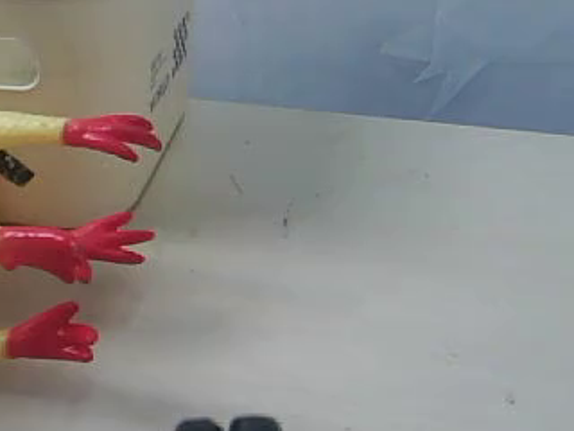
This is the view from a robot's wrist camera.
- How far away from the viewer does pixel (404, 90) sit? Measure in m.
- 0.80 meters.
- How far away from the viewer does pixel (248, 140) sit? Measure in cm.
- 64 centimeters.
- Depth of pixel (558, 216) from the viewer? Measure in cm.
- 56 centimeters.
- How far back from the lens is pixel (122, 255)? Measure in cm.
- 41 centimeters.
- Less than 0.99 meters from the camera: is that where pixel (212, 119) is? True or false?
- True.
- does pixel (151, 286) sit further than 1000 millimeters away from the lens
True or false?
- False.
